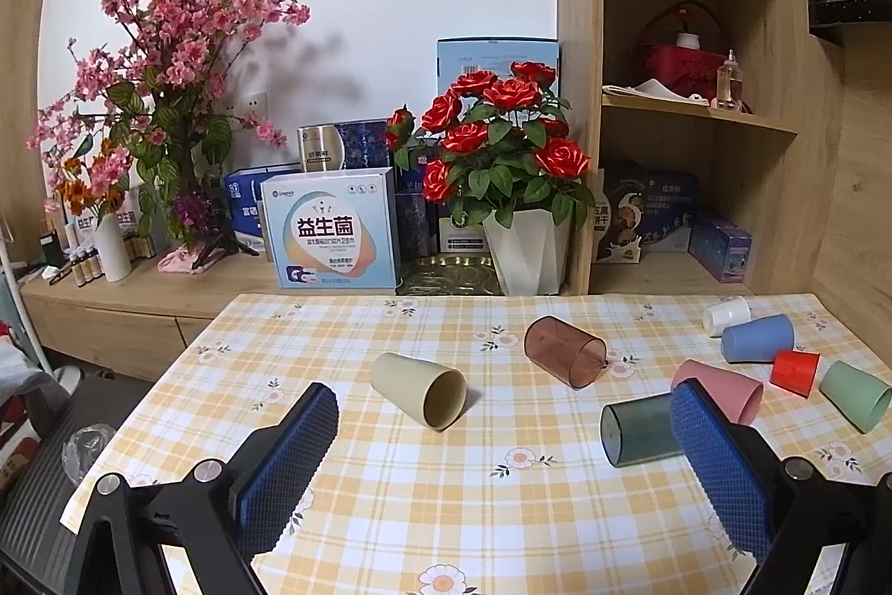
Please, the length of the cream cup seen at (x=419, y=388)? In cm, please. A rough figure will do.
12cm
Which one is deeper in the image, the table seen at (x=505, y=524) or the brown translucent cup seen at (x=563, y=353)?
the brown translucent cup
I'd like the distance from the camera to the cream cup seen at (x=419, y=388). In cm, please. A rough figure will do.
42cm
